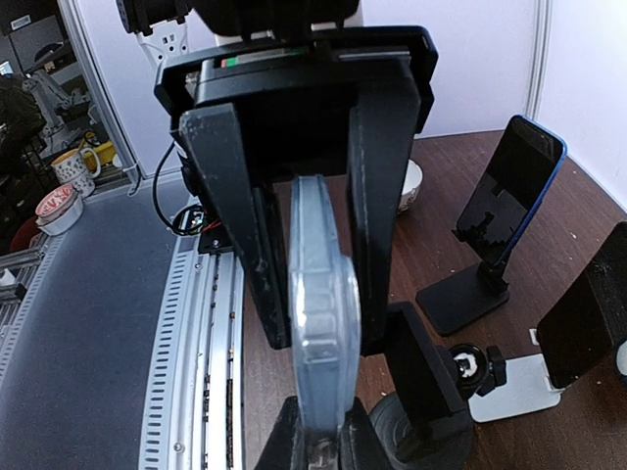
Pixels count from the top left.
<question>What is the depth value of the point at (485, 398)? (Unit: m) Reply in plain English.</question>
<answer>Approximately 0.291 m.</answer>
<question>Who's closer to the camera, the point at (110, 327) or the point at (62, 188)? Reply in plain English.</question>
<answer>That would be the point at (110, 327).</answer>
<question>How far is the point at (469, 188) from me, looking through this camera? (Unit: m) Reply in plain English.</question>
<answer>0.550 m from the camera.</answer>
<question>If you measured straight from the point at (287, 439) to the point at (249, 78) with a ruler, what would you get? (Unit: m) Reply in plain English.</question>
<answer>Roughly 0.101 m.</answer>
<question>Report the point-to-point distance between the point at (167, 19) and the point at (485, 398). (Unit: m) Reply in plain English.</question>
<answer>0.580 m</answer>
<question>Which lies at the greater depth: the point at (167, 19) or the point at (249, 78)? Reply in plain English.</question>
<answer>That would be the point at (167, 19).</answer>
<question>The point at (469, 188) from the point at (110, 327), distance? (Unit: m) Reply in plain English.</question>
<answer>I'd say 0.640 m.</answer>
